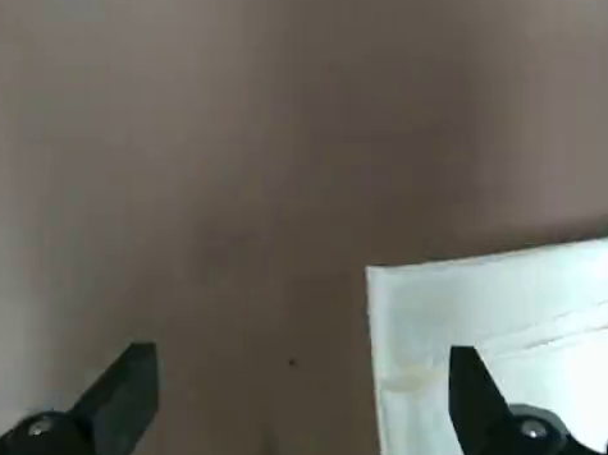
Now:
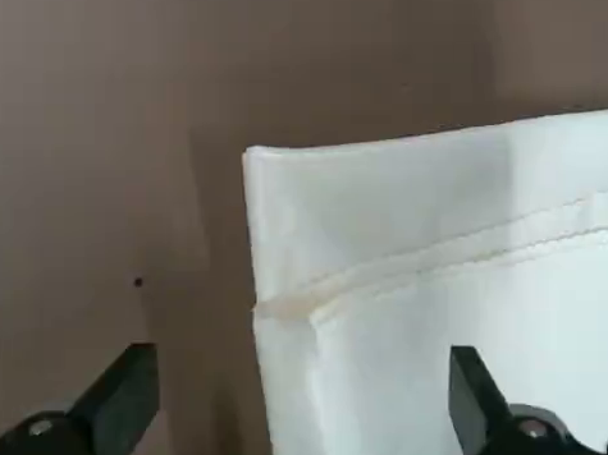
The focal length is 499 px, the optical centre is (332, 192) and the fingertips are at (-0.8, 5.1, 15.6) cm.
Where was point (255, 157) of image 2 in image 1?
[370, 271]
